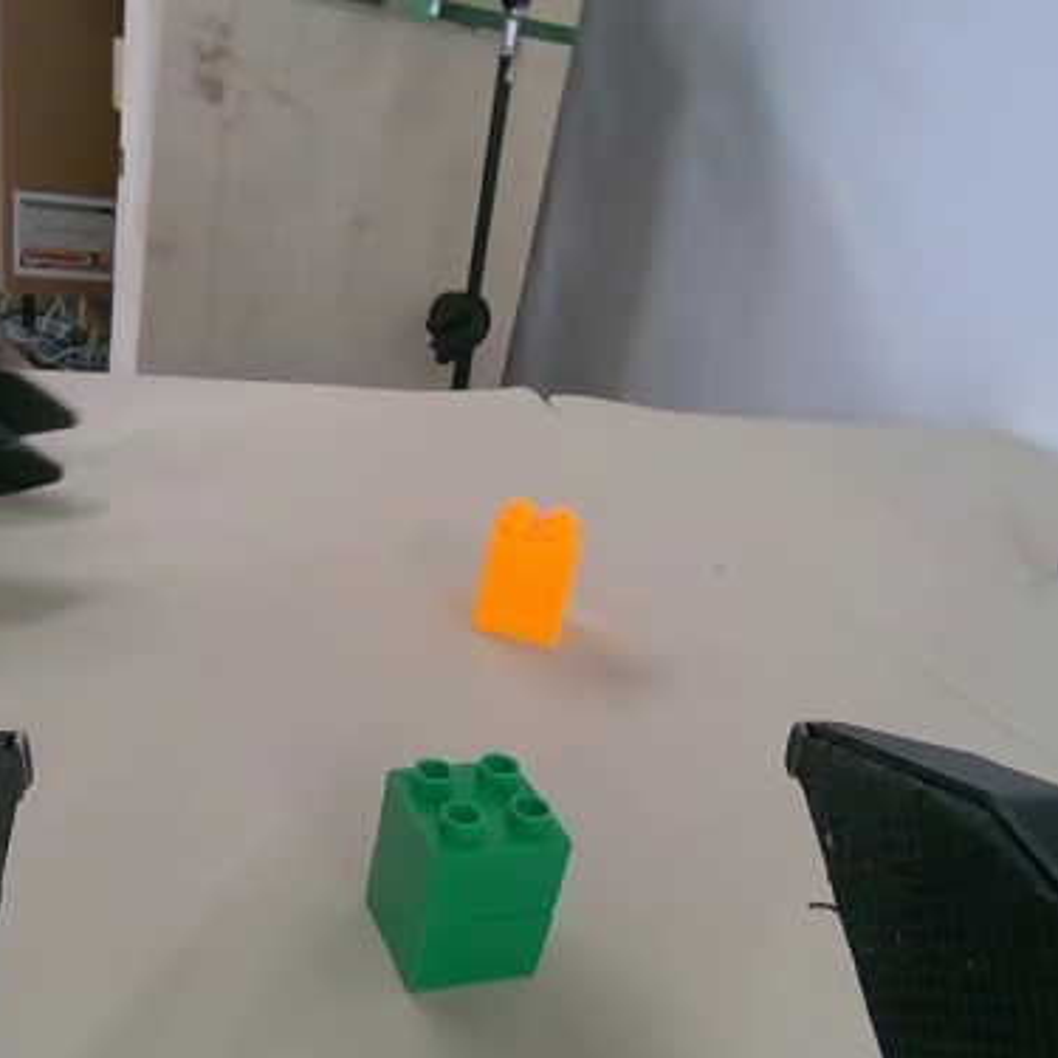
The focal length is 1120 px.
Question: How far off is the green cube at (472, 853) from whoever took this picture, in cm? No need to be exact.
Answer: 23 centimeters.

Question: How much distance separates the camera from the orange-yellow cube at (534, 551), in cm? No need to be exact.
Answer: 39 centimeters.

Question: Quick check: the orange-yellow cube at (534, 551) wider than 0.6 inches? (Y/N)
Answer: Y.

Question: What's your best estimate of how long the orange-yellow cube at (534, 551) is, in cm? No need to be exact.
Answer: 5 centimeters.

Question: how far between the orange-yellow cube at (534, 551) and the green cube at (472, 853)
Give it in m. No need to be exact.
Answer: 0.18 meters.

